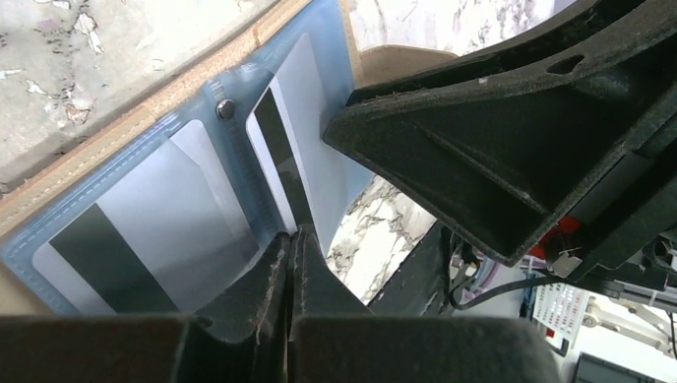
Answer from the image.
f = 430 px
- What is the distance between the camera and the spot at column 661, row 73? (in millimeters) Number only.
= 112
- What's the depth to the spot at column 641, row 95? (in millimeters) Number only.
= 115
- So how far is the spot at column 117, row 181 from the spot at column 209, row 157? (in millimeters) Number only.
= 29
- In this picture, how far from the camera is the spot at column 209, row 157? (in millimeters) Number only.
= 125
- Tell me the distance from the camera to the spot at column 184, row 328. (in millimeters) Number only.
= 33
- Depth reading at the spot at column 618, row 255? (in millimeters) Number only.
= 133
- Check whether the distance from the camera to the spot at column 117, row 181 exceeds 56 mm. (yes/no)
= yes
